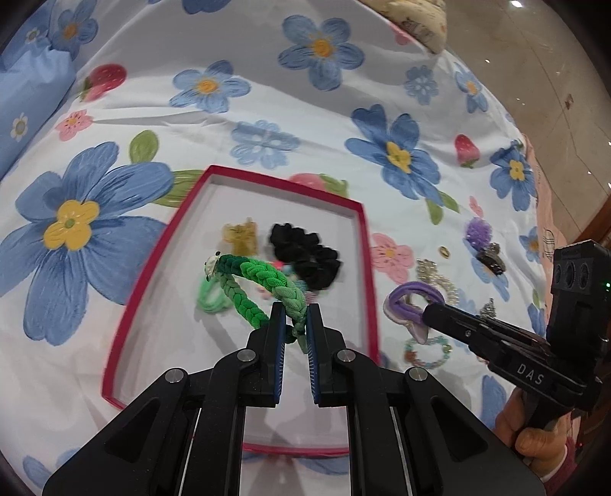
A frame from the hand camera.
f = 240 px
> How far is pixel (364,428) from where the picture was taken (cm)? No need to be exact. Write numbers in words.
Five centimetres
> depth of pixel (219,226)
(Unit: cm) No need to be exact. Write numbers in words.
Twenty-five centimetres
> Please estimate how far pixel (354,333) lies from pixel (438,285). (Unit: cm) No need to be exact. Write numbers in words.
Seventeen centimetres
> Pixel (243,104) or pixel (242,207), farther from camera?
Pixel (243,104)
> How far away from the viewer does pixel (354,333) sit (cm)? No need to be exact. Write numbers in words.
Twenty-two centimetres
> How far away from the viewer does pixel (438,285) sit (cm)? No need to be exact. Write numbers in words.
Twenty-nine centimetres
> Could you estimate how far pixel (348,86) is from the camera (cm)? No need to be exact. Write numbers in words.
Thirty-nine centimetres
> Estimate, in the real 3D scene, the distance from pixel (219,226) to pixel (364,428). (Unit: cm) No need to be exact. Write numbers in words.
Twenty-four centimetres
